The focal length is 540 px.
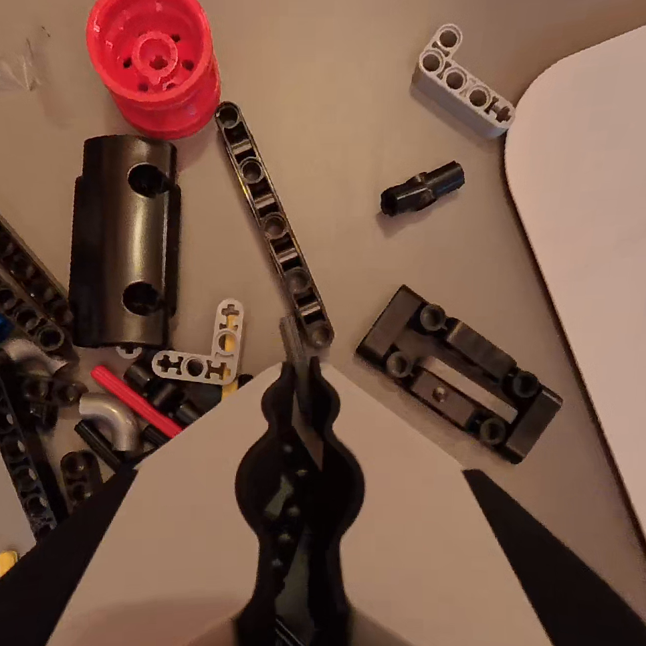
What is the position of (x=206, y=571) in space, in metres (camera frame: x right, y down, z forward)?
(-0.017, 0.035, 0.069)

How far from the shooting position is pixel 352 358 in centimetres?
15.8

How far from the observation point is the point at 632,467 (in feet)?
0.507

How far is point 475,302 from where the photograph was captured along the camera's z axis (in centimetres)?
16.3

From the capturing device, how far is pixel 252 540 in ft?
0.247

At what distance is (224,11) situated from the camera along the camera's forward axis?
171 mm

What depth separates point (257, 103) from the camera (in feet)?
0.549

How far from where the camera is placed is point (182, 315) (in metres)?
0.156

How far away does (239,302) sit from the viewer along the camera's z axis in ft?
0.493

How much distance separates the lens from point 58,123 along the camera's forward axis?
6.38 inches

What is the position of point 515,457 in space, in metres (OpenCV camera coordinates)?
(0.054, 0.039, 0.149)

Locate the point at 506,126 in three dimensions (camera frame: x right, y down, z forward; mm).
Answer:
(50, -51, 163)
